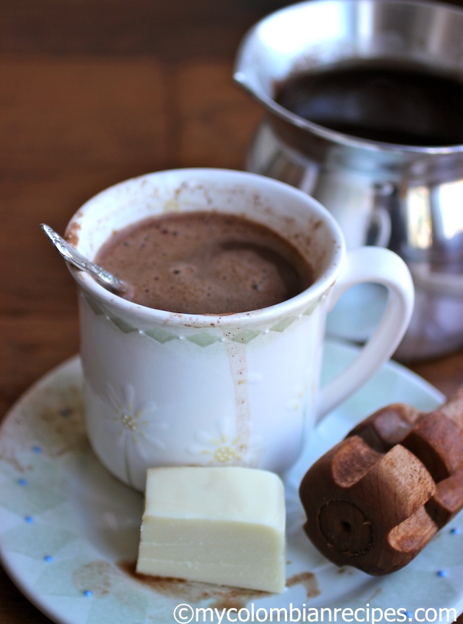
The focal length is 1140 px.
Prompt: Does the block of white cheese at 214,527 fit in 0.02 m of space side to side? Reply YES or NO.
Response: NO

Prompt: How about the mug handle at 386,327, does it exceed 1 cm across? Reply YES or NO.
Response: YES

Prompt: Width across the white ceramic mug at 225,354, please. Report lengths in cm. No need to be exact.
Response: about 10 cm

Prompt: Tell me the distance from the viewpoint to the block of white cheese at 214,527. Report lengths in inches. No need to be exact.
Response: about 13 in

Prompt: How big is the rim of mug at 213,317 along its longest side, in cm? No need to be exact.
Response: about 8 cm

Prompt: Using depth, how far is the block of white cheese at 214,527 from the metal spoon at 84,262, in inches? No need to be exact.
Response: about 3 in

